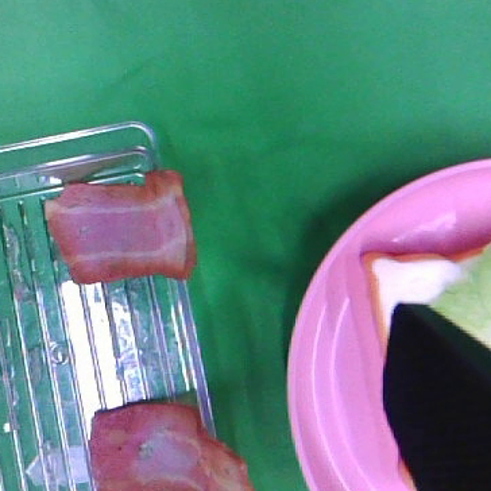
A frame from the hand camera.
- Where does the slice at <112, 231> sit laterally compared with the fingertips in cm? Use signs: + is right.
= -3.1
- Which way is the plate at <460, 207>, left or right of the gripper jaws?
= right
- How far must the jaws travel forward to reach the level of the slice at <112, 231> in cm?
= 19.0
- Forward gap along the tool axis between gripper tips and the plate at <460, 207> in cm?
= 18.8
